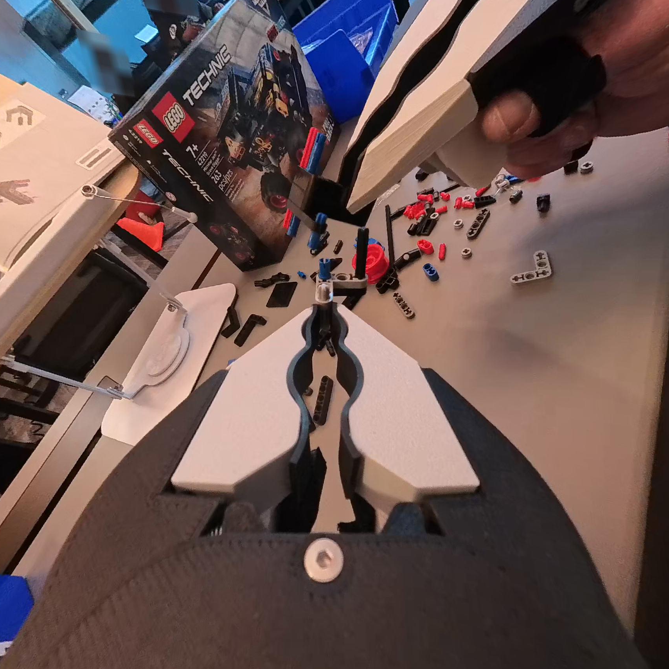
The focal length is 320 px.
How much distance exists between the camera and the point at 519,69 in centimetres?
12.3

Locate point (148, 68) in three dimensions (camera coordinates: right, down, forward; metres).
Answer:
(-1.704, -2.428, 2.905)

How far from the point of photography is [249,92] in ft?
1.14

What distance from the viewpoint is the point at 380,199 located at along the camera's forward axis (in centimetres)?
35.3

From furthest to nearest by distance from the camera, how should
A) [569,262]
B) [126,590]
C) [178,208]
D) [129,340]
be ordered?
[129,340] → [178,208] → [569,262] → [126,590]

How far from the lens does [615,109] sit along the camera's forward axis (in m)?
0.16

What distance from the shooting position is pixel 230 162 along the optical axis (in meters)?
0.33

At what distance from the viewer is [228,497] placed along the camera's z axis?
0.06m

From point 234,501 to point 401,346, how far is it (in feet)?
0.65

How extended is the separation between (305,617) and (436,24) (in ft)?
0.67

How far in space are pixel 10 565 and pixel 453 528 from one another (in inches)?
22.34

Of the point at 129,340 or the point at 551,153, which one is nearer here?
the point at 551,153

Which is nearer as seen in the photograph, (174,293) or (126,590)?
(126,590)

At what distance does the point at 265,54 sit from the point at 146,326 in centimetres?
40.7

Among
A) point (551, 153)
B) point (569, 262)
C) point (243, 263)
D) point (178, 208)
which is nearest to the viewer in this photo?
point (551, 153)

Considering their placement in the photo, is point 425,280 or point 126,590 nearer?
point 126,590

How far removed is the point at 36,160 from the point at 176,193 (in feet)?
0.39

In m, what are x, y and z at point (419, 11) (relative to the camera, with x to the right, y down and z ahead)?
(0.040, -0.152, 0.154)

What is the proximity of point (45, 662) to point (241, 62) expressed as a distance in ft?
1.47

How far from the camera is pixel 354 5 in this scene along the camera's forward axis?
0.53 meters

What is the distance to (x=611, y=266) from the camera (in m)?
0.20

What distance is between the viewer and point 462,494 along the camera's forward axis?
0.06m

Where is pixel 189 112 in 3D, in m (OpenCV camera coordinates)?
(-0.134, -0.204, 0.292)
